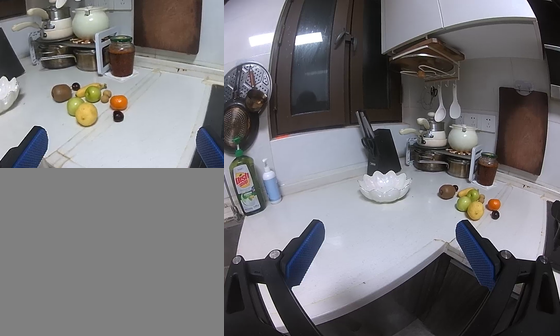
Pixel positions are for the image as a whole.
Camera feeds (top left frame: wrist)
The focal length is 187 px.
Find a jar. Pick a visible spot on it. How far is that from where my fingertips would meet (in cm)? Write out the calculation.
Where the fingertips would meet: pixel (123, 124), depth ≈ 12.9 cm
Jar: pixel (121, 59), depth ≈ 67.6 cm
Ahead = object depth - fingertip depth = 67.6 - 12.9 = 54.7 cm
Right of the fingertips ≈ -0.1 cm
Down from the fingertips ≈ -8.4 cm
Distance = √(ahead² + right² + down²) = √(54.7² + (-0.1)² + (-8.4)²) = 55.3 cm
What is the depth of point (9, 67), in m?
0.69
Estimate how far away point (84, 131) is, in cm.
42.4
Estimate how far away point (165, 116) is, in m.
0.47
